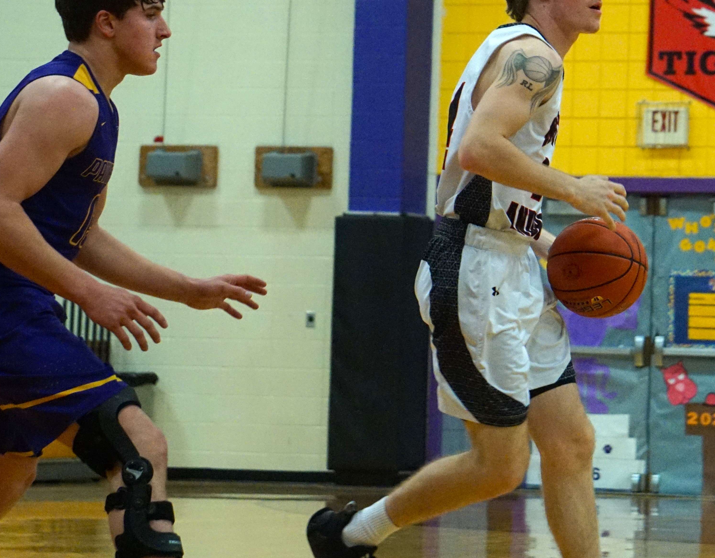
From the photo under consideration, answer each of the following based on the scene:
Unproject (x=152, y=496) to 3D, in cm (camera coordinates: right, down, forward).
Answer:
(-39, 41, 524)

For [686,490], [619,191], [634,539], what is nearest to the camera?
[619,191]

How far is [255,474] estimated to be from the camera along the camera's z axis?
21.0m

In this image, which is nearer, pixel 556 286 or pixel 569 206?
pixel 556 286

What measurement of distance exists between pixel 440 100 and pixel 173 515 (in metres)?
15.9

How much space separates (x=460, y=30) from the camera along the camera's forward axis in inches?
828

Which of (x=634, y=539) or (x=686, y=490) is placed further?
(x=686, y=490)

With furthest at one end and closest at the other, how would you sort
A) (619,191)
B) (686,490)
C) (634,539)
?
(686,490) → (634,539) → (619,191)

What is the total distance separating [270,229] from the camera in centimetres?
2110

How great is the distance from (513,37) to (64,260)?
1841mm

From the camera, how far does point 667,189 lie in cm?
2019

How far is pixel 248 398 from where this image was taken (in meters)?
21.0

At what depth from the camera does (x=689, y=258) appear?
2014 cm

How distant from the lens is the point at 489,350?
21.7ft

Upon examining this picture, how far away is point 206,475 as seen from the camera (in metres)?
21.1

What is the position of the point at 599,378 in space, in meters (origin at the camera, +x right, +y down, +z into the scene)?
(1.79, 0.73, 20.27)

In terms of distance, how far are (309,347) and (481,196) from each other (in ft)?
46.2

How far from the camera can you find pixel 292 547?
1195 cm

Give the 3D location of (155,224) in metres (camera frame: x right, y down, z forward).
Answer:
(-1.57, -0.43, 21.38)

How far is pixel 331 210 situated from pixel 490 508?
13.8 ft

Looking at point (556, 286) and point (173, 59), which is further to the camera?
point (173, 59)

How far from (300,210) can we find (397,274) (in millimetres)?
1110

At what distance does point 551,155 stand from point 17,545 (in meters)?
4.90
